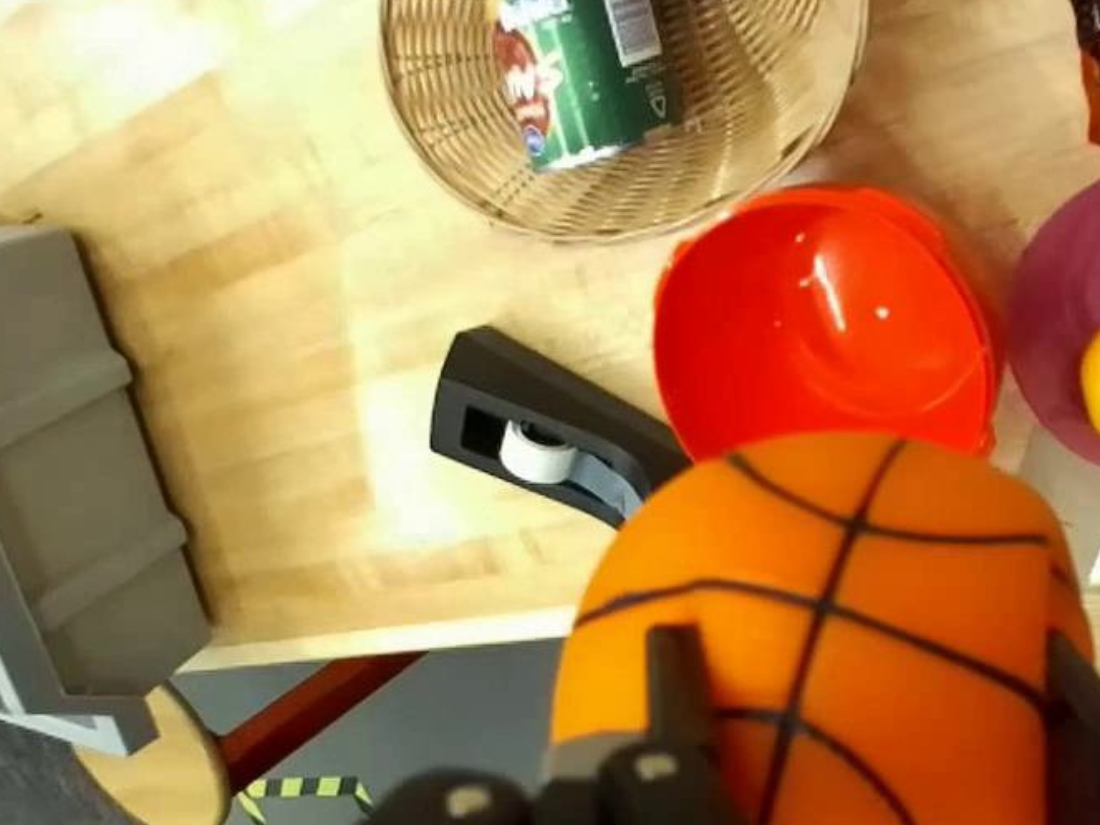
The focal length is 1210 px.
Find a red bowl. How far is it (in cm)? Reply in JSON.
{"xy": [817, 323], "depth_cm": 53.4}
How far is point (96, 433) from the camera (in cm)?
79.1
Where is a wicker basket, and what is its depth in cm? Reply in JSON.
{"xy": [766, 95], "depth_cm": 49.4}
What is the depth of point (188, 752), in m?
1.712
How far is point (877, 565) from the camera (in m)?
0.156
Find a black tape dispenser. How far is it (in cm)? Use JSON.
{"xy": [507, 391], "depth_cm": 59.5}
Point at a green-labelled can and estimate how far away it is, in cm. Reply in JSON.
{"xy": [585, 75], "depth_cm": 46.4}
